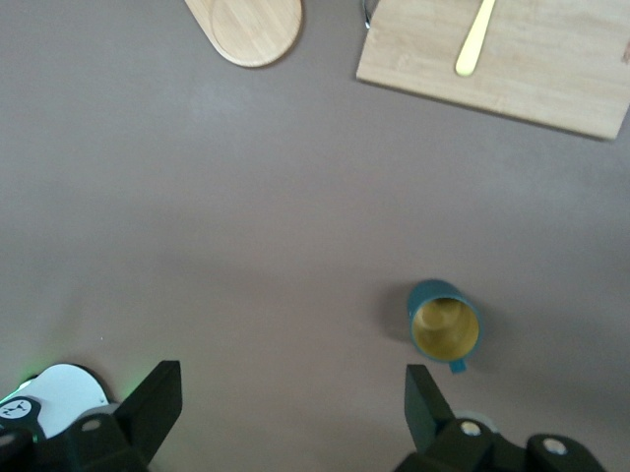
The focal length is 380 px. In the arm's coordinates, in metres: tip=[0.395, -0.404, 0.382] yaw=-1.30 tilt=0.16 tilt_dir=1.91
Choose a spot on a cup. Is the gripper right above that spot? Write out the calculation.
Cup: pixel (445, 322)
Where the gripper would land: (354, 256)
Gap right in the picture ~ 0.124 m
Gap up in the picture ~ -0.089 m
Picture right, in the arm's axes = (cos(yaw), sin(yaw)) = (cos(-1.30), sin(-1.30)) = (0.267, -0.964)
Picture up, in the arm's axes = (-sin(yaw), cos(yaw)) = (0.964, 0.267)
Move = gap right * picture right + gap up * picture up = 0.124 * (0.267, -0.964) + (-0.089) * (0.964, 0.267) = (-0.053, -0.143) m
New position = tip + move = (0.395, -0.404) + (-0.053, -0.143) = (0.342, -0.547) m
Distance to move = sqrt((-0.053)**2 + (-0.143)**2) = 0.153 m
Lined up (within 0.02 m)? 0.153 >= 0.02, so no
